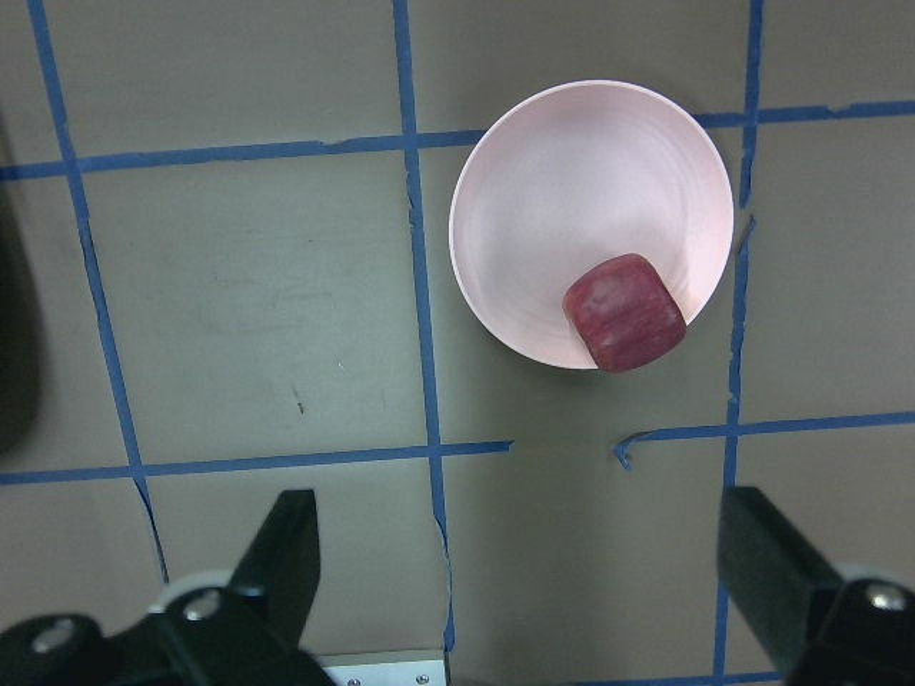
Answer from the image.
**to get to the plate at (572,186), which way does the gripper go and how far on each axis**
5.4 cm right; 8.0 cm up; 34.0 cm forward

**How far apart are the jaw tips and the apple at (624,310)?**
about 28.9 cm

